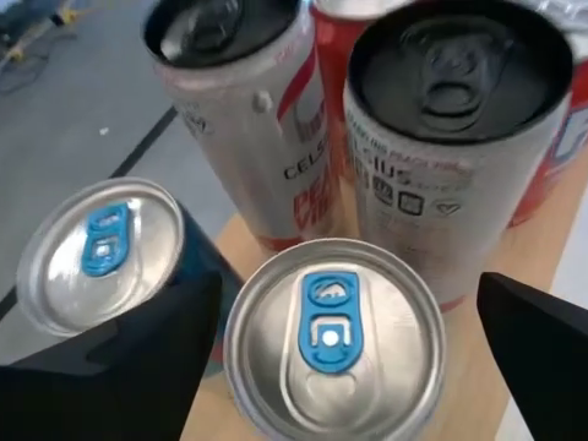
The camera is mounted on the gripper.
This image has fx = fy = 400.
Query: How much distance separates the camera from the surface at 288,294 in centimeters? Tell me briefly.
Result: 12.0 cm.
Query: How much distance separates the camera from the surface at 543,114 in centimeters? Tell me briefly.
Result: Maybe 8.8 cm.
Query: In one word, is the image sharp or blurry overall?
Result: Blurry
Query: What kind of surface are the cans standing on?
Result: A light brown, wood-like surface
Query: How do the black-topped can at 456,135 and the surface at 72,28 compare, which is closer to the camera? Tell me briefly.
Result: the black-topped can at 456,135
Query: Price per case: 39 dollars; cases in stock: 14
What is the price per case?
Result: 39 dollars
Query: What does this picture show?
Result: Several drink cans, some with black tops and some with silver tops and blue tabs, stand close together between dark gripper fingers.
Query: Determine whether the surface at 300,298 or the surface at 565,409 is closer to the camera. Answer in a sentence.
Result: That would be the surface at 565,409.
